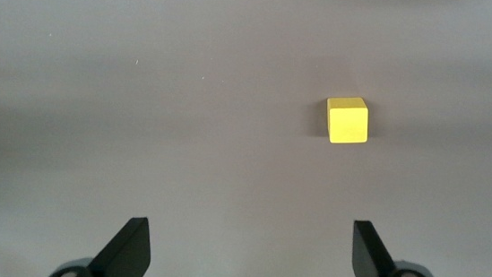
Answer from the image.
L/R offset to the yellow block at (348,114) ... 4.2 in right.
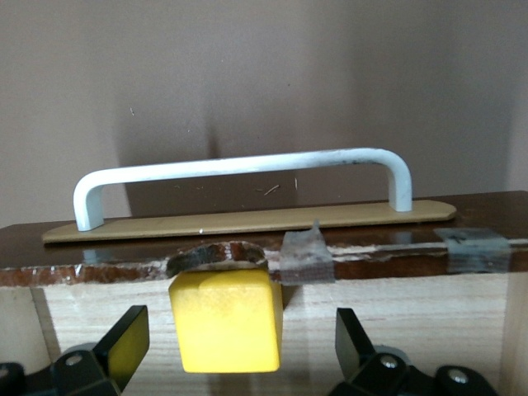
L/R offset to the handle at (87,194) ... 3.2 in left.
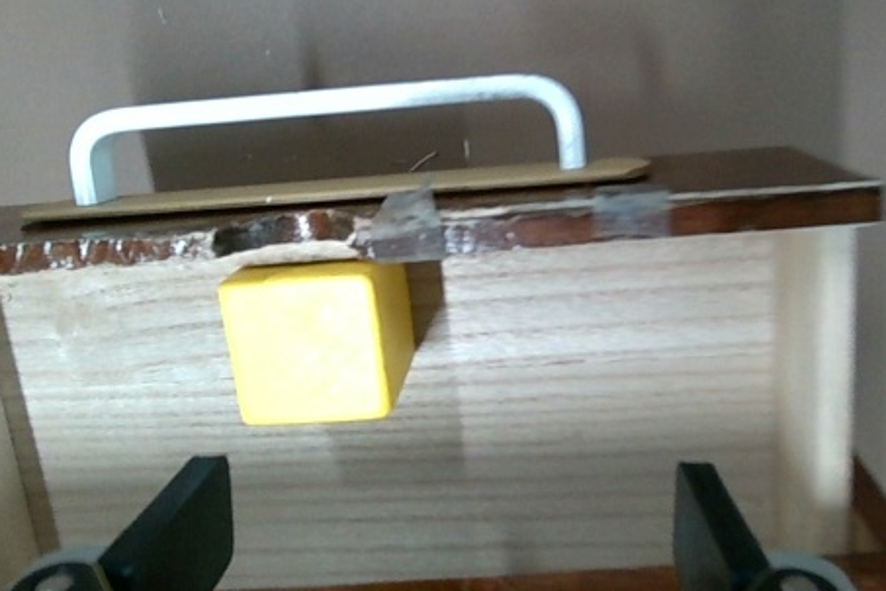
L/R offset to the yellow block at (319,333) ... 1.9 in left.
